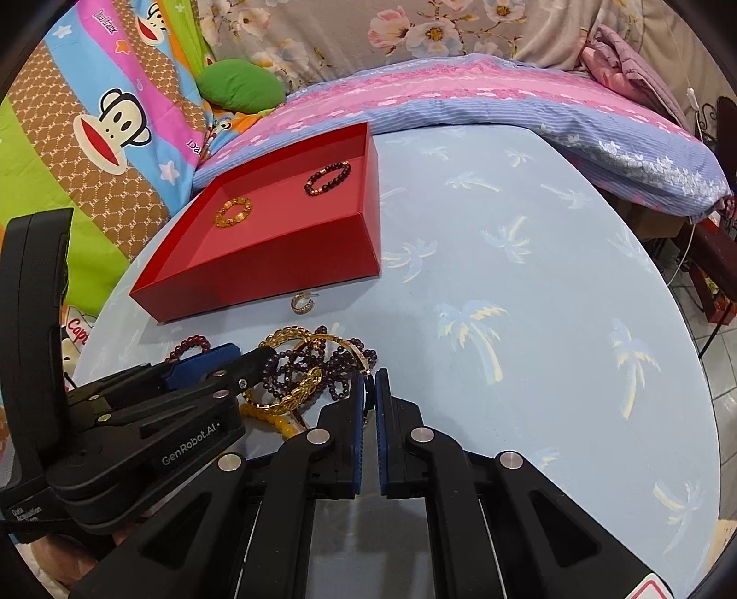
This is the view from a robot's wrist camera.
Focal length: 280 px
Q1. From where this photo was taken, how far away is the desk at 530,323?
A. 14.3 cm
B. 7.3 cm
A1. A.

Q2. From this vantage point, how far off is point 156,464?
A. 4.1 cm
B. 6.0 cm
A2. B.

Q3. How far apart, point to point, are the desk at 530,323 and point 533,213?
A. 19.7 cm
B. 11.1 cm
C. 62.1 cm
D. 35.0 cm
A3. B.

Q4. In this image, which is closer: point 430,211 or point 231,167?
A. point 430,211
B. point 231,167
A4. A.

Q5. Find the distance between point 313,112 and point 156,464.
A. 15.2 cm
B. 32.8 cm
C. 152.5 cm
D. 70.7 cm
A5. D.

